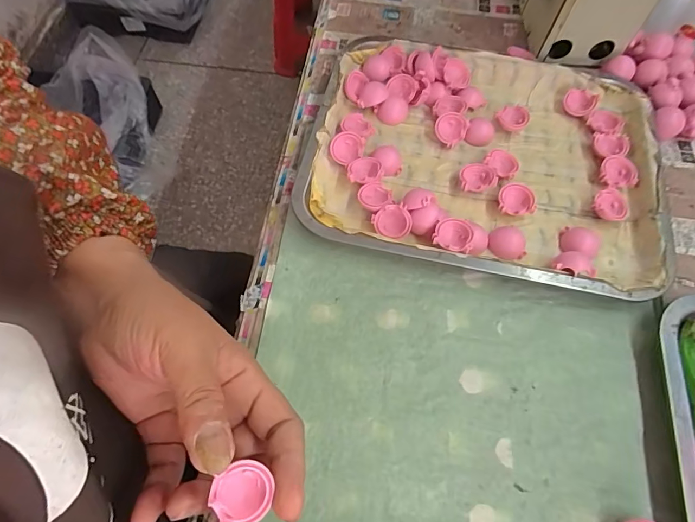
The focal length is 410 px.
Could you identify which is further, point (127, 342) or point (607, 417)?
point (607, 417)

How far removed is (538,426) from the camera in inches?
11.08

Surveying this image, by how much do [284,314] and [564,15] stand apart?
0.370 meters

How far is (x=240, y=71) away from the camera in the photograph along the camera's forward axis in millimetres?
1514

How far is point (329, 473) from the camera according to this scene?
265 millimetres

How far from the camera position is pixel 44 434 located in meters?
0.167

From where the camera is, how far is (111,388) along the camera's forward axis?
0.239 m

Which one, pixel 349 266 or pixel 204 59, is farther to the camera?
pixel 204 59

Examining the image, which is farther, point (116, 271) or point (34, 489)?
point (116, 271)

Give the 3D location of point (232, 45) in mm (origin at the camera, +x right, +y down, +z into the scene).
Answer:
(-448, -840, 1612)

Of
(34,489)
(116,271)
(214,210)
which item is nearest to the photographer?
(34,489)

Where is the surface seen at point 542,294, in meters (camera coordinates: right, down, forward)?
(0.153, 0.026, 0.323)

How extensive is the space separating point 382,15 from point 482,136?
0.202 meters

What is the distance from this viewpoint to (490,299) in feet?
1.054

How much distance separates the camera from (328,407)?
28.2 cm

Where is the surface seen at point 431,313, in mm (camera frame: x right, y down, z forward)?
(64, 40, 313)

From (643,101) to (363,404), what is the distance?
37.6 cm

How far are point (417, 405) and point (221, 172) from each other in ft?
3.847

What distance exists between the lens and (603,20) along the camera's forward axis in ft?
1.269

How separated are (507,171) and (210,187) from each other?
108.3 cm

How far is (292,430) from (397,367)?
0.098 metres

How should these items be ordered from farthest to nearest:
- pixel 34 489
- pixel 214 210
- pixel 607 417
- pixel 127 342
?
1. pixel 214 210
2. pixel 607 417
3. pixel 127 342
4. pixel 34 489

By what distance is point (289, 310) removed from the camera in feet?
1.026
